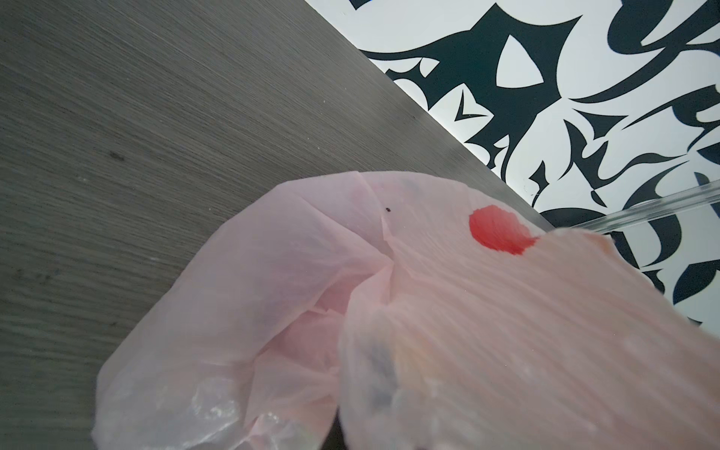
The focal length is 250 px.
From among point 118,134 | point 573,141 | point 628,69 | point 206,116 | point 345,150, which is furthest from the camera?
point 573,141

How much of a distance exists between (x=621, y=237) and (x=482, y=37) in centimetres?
71.4

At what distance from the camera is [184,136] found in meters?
0.210

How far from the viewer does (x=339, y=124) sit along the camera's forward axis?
1.093ft

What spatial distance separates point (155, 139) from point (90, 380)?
15.2cm

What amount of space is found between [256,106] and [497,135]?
1.709 feet

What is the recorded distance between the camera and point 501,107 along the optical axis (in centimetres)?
52.3

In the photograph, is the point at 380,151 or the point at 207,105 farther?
the point at 380,151

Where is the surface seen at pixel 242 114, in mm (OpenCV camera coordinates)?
(-126, -94, 251)

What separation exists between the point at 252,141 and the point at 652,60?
0.655 metres

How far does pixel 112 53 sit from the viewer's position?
199 millimetres

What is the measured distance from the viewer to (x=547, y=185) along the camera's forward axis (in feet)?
2.253

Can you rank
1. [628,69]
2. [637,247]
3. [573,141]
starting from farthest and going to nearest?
[637,247]
[573,141]
[628,69]

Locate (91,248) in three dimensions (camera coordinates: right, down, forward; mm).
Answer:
(-170, 19, 154)

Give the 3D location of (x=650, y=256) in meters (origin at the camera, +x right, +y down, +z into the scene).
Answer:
(0.754, 0.104, 0.672)

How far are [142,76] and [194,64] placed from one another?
1.81 inches

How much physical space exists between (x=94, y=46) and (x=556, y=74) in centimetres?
63.4

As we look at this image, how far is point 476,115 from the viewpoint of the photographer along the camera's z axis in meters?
0.541

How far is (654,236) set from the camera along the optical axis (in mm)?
681

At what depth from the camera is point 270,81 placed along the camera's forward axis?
286 millimetres

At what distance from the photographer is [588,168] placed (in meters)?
0.627

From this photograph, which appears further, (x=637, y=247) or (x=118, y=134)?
(x=637, y=247)
